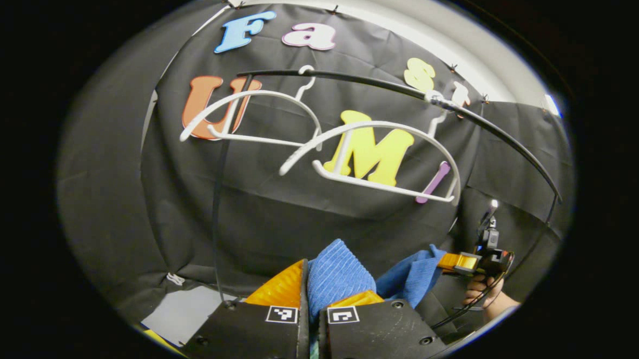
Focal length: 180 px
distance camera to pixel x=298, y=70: 27 cm
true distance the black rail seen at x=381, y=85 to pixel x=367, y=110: 41 cm
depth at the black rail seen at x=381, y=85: 22 cm
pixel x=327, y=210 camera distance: 66 cm
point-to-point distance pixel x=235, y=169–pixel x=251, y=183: 8 cm
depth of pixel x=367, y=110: 60 cm
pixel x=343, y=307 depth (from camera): 6 cm
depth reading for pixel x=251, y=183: 58 cm
